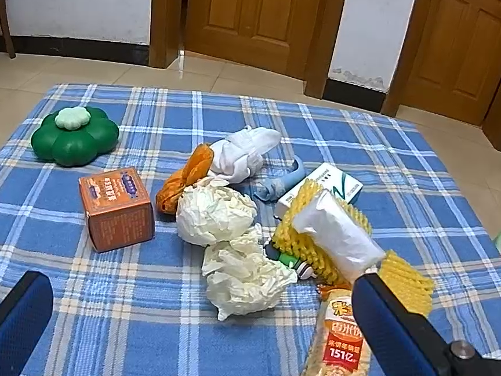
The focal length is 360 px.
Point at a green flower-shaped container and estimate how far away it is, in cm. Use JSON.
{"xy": [59, 145], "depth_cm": 33.8}
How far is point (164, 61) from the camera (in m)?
1.97
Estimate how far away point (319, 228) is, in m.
0.24
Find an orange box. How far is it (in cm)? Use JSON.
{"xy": [117, 203], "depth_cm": 25.4}
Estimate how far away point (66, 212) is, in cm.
29.8
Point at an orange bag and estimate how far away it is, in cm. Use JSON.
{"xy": [198, 163], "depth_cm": 28.8}
